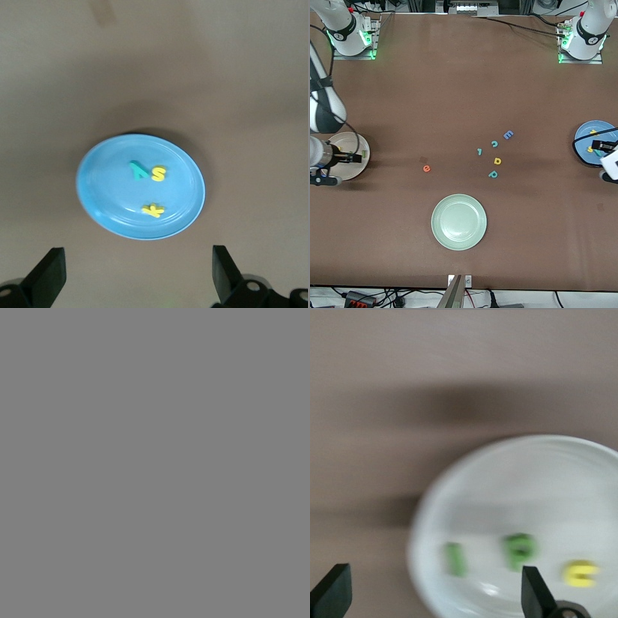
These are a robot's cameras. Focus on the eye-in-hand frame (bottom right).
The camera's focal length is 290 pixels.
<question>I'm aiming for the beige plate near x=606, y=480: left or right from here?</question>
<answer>right</answer>
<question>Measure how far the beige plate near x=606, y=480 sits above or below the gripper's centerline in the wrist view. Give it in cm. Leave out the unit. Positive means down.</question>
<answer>-4.2</answer>
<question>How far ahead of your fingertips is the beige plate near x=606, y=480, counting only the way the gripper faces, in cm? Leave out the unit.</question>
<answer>6.2</answer>
